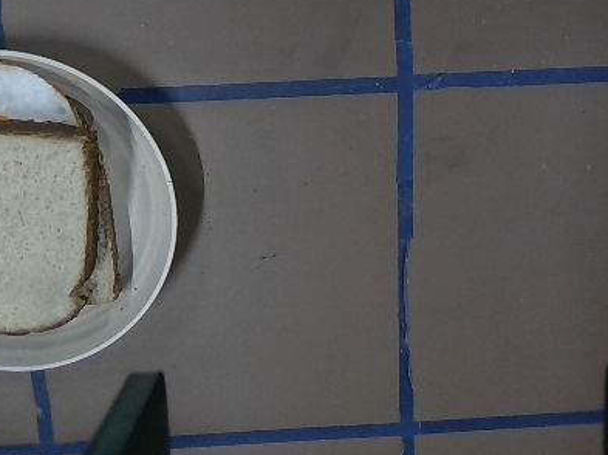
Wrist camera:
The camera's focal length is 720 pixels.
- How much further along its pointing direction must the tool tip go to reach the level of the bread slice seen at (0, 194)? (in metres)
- 0.251 metres
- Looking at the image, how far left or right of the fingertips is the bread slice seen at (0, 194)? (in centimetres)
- Left by 20.0 centimetres
